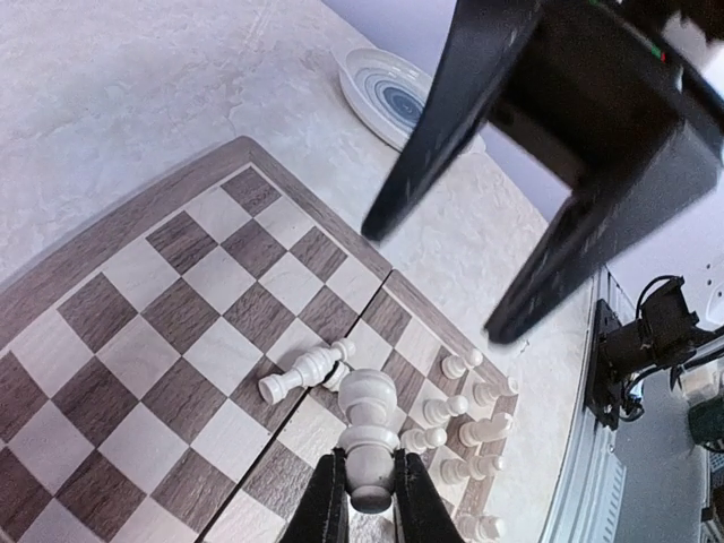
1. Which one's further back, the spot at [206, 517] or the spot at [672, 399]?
the spot at [672, 399]
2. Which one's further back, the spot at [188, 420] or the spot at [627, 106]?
the spot at [188, 420]
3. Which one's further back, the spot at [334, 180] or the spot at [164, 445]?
the spot at [334, 180]
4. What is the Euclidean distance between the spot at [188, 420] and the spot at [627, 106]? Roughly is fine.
20 centimetres
